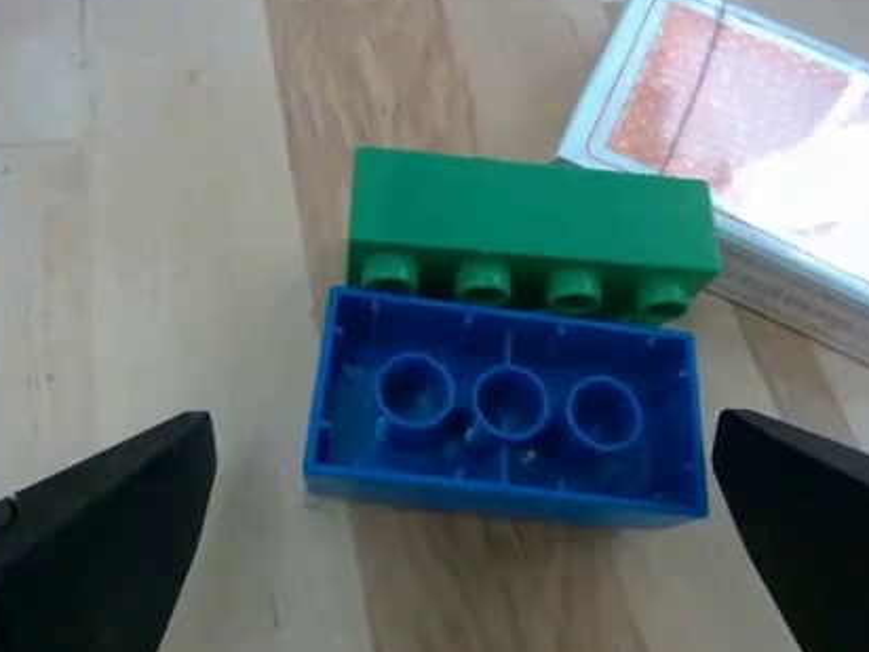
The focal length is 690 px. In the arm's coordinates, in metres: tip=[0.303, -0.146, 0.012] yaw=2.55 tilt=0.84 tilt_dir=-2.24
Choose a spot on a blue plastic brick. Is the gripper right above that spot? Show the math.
Blue plastic brick: at (509, 404)
Where the gripper would land: (476, 440)
Error right in the picture ≈ 0.006 m
Error up in the picture ≈ 0.008 m
Picture right, in the arm's axes = (cos(yaw), sin(yaw)) = (cos(2.55), sin(2.55)) = (-0.830, 0.558)
Picture up, in the arm's axes = (-sin(yaw), cos(yaw)) = (-0.558, -0.830)
Move = error right × picture right + error up × picture up = 0.006 × (-0.830, 0.558) + 0.008 × (-0.558, -0.830) = (-0.009, -0.003) m
Goal = tip + move = (0.303, -0.146) + (-0.009, -0.003) = (0.294, -0.149) m
Distance to move = √((-0.009)² + (-0.003)²) = 0.009 m
Lined up (within 0.02 m)? 0.009 < 0.02, so yes
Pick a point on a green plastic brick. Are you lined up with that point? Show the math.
Green plastic brick: at (532, 224)
Where the gripper would land: (476, 440)
Error right in the picture ≈ 0.008 m
Error up in the picture ≈ 0.034 m
Picture right, in the arm's axes = (cos(yaw), sin(yaw)) = (cos(2.55), sin(2.55)) = (-0.830, 0.558)
Picture up, in the arm's axes = (-sin(yaw), cos(yaw)) = (-0.558, -0.830)
Move = error right × picture right + error up × picture up = 0.008 × (-0.830, 0.558) + 0.034 × (-0.558, -0.830) = (-0.026, -0.024) m
Goal = tip + move = (0.303, -0.146) + (-0.026, -0.024) = (0.277, -0.170) m
Distance to move = √((-0.026)² + (-0.024)²) = 0.035 m
Lined up (within 0.02 m)? 0.035 ≥ 0.02, so no
